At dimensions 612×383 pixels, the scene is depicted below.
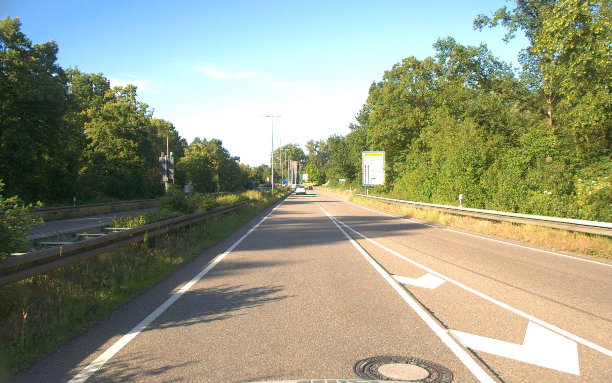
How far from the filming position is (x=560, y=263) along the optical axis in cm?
1135

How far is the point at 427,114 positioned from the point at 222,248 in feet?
145

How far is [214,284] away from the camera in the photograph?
8.31 meters

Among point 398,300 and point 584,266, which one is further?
point 584,266

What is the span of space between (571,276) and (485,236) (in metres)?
8.12

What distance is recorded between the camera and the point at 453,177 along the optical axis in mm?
30097

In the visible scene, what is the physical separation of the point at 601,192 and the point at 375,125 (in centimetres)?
3053

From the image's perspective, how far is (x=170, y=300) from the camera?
7.20 metres

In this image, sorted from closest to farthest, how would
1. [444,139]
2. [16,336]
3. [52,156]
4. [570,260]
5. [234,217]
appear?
[16,336] < [570,260] < [234,217] < [444,139] < [52,156]

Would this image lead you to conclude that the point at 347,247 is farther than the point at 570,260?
Yes

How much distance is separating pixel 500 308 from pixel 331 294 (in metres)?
2.38

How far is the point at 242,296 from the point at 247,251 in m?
5.14

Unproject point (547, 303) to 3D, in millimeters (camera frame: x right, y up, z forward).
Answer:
(3323, -1543, 7232)

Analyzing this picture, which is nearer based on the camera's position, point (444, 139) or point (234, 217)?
point (234, 217)

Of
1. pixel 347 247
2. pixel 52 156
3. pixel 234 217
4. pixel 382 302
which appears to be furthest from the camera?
pixel 52 156

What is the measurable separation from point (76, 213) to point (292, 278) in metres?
29.4

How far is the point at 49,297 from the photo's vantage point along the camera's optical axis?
6.17m

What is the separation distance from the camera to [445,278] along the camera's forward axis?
9.17m

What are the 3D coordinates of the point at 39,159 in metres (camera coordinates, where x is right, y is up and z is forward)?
(-21.14, 2.15, 40.05)

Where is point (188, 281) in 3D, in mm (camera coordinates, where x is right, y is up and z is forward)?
(-2055, -1489, 8637)

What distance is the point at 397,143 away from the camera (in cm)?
5853

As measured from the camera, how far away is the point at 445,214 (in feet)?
77.8

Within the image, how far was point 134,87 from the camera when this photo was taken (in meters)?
63.2
